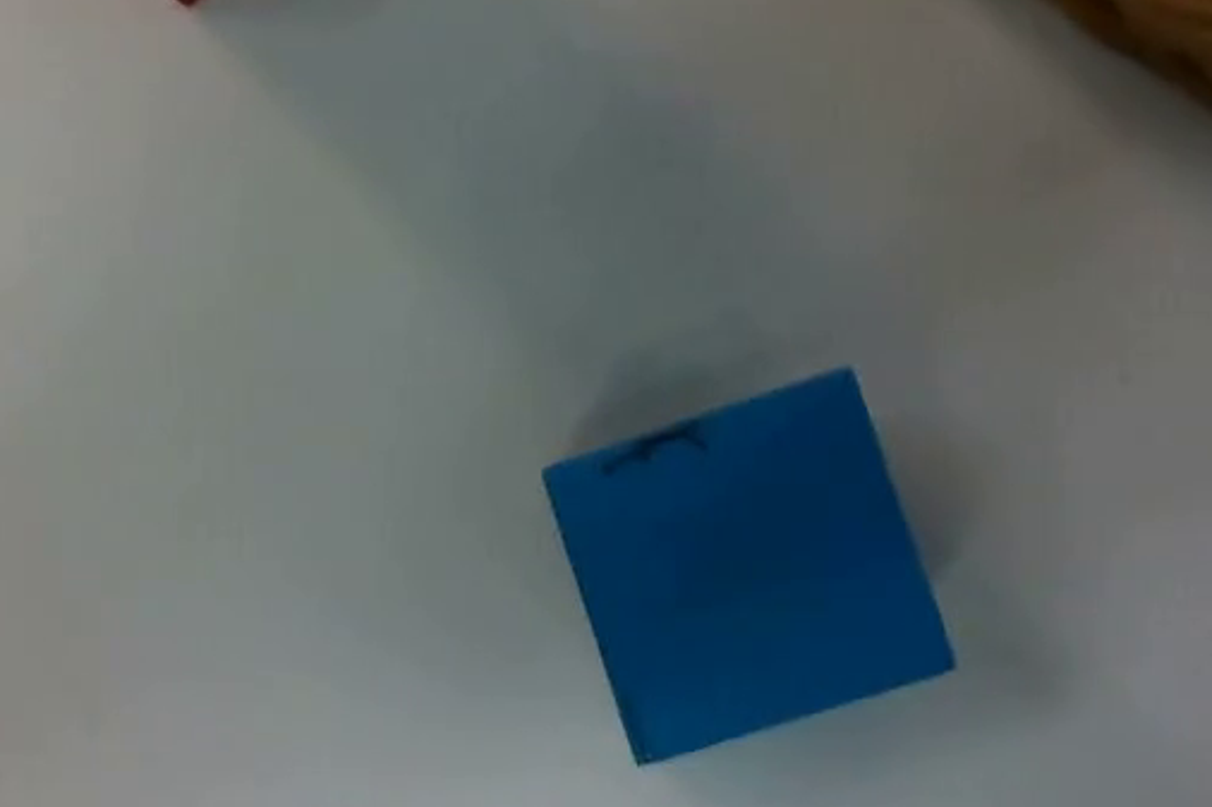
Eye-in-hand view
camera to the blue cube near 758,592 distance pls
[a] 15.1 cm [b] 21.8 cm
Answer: b
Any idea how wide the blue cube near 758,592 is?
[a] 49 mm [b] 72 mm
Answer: a
